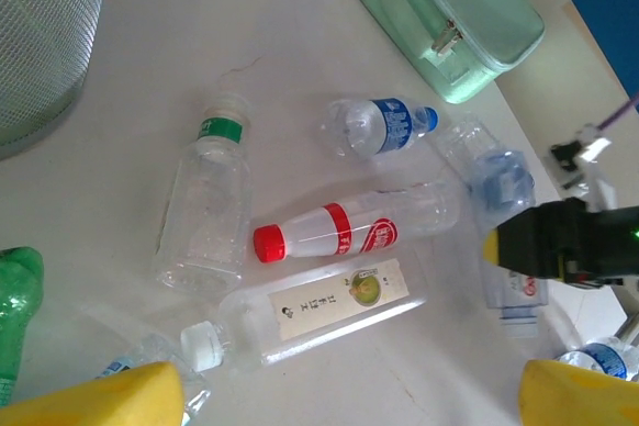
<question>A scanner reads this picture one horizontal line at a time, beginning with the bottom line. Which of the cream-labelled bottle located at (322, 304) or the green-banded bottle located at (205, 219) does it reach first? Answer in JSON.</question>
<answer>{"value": "the cream-labelled bottle"}</answer>
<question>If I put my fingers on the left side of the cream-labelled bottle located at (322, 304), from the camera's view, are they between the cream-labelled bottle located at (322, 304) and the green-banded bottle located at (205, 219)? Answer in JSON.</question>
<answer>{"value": "yes"}</answer>
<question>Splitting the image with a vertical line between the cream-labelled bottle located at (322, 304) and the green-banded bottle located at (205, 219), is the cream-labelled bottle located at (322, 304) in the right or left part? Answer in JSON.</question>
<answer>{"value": "right"}</answer>
